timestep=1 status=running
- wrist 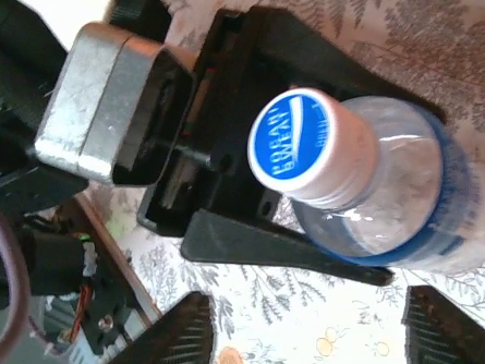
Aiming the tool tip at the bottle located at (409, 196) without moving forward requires 3.2 cm right and 0.3 cm up.
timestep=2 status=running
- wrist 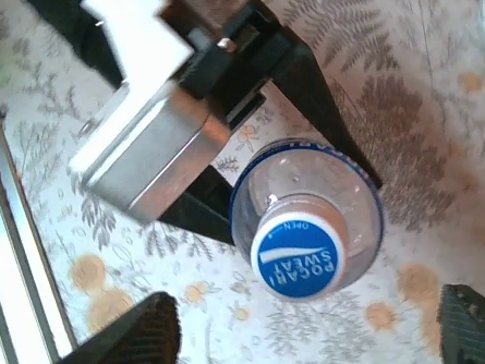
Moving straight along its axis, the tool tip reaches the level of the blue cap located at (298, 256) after 3.0 cm.
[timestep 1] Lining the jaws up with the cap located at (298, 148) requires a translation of 0.3 cm left and 2.6 cm up.
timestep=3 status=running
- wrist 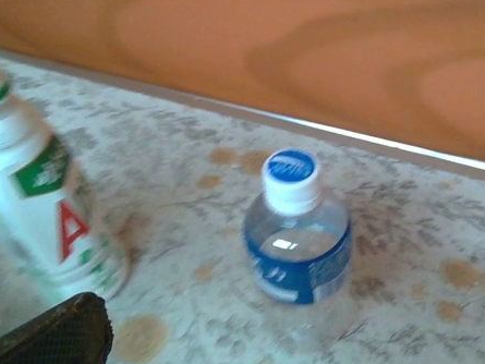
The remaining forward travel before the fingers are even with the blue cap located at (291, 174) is 11.6 cm.
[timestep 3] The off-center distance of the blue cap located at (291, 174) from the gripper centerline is 0.7 cm left.
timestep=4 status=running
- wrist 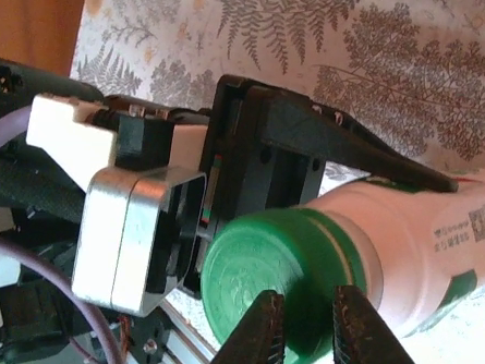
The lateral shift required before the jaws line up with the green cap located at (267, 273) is 1.0 cm left.
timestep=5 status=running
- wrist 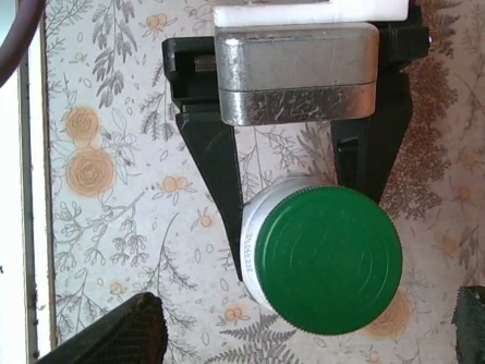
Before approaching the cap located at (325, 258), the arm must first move 0.4 cm right and 0.0 cm up.
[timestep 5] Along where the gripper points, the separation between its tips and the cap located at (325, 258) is 1.7 cm.
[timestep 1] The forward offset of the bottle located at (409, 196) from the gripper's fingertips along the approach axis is 4.5 cm.
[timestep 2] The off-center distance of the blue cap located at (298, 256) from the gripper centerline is 0.3 cm left.
